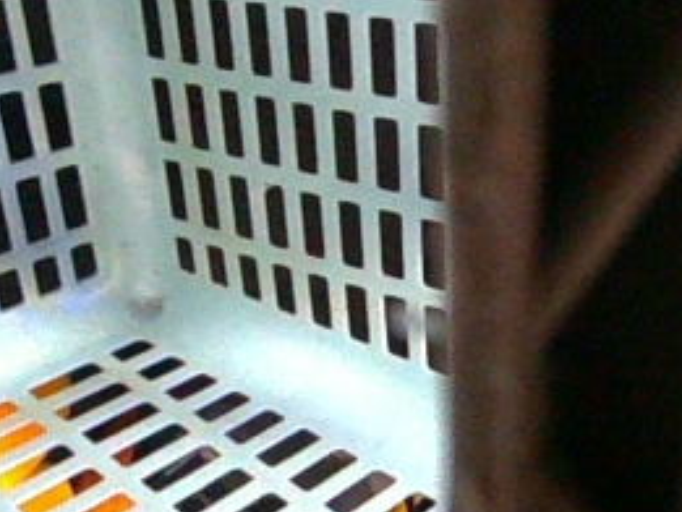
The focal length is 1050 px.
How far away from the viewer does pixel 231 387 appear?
0.331 m

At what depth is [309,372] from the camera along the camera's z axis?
1.085 ft

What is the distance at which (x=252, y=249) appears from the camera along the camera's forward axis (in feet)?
1.129

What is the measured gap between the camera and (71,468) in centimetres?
30.5

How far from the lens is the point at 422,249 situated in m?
0.300

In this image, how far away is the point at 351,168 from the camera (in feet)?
1.000

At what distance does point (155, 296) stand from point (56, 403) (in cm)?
5.5

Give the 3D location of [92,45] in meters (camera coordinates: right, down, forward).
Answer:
(-0.076, -0.065, 0.344)

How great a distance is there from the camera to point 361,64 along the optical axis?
28.9cm

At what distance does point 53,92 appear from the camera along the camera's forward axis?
34.0cm

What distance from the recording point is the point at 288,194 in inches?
12.81

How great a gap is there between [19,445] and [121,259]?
7.8 centimetres

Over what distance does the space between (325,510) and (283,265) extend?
8.6 centimetres

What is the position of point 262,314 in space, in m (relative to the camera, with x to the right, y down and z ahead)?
(-0.025, 0.020, 0.348)

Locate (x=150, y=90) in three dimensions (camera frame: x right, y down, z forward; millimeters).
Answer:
(-59, -52, 344)
